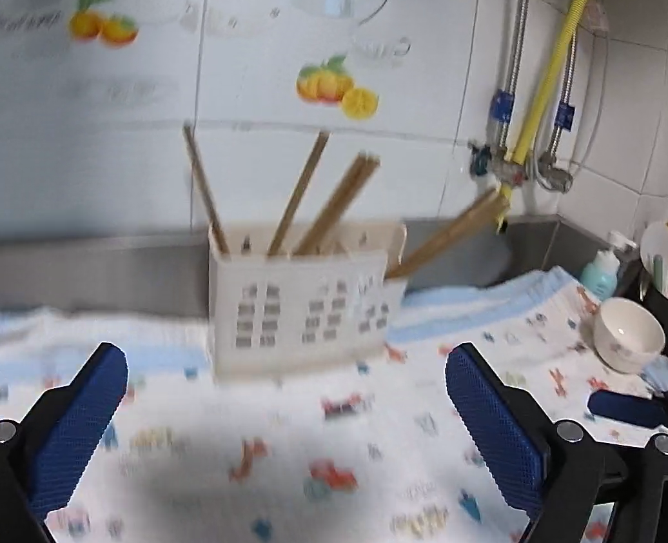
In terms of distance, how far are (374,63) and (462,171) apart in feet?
0.687

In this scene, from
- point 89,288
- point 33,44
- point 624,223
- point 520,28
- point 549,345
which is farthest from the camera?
point 624,223

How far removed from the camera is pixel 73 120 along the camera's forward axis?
28.6cm

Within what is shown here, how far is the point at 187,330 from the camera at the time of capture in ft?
1.321

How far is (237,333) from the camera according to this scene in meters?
0.342

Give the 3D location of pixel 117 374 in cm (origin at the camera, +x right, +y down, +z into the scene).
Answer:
(-6.0, 3.1, 9.8)

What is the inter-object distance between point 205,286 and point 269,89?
212mm

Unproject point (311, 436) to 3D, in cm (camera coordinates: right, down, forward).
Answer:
(-1.7, 14.8, 33.4)

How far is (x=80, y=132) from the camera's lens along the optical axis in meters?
0.296

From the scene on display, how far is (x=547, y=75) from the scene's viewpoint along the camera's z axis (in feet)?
1.459

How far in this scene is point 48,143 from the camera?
284mm

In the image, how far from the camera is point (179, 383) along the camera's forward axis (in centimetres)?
35.2

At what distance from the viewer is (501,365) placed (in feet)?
1.506

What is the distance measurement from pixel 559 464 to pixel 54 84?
0.407 meters

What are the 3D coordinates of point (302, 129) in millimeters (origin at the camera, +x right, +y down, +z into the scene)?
(-31, -147, 394)

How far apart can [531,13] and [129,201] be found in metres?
0.592

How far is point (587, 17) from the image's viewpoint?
0.460 meters

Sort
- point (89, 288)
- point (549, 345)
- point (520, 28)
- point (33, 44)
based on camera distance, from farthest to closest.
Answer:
point (549, 345) → point (520, 28) → point (89, 288) → point (33, 44)

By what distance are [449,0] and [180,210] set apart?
0.399m

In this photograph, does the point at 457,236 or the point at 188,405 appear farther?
the point at 457,236

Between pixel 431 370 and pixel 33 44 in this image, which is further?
pixel 431 370

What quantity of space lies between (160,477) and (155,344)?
0.152 meters
